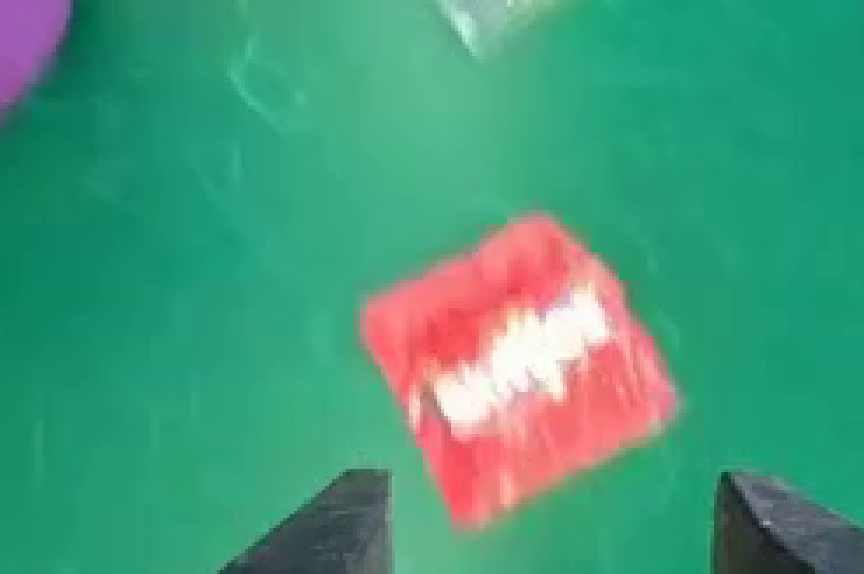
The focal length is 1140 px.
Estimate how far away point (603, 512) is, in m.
0.35
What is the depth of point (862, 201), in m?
0.37
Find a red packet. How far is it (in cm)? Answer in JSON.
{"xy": [515, 351], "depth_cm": 35.5}
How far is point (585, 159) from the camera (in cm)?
38.1
